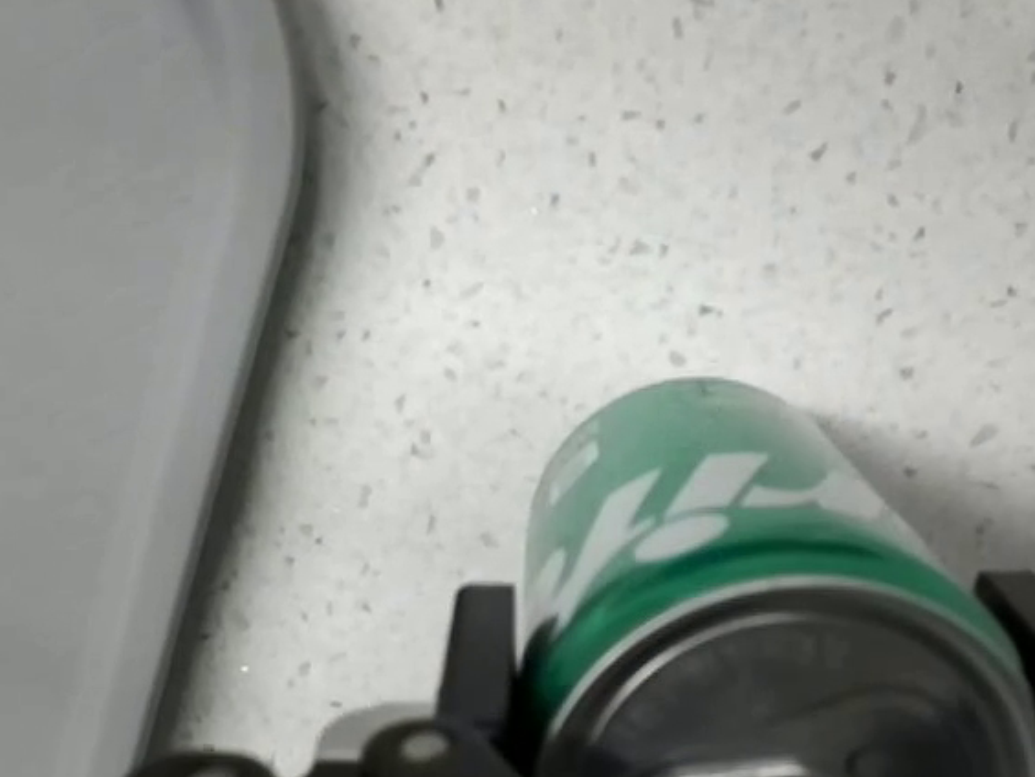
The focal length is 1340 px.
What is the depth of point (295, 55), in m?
0.24
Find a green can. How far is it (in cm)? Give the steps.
Location: (777, 700)
Edge pixels: (524, 660), (1015, 660)
Apparent size = 1015 - 524 = 491 px
Physical size ≈ 5.1 cm
Distance from the camera = focal length × physical size / apparent size = 1340 × 5.1 / 491 = 13.9 cm
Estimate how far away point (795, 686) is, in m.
0.14
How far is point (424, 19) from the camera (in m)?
0.23
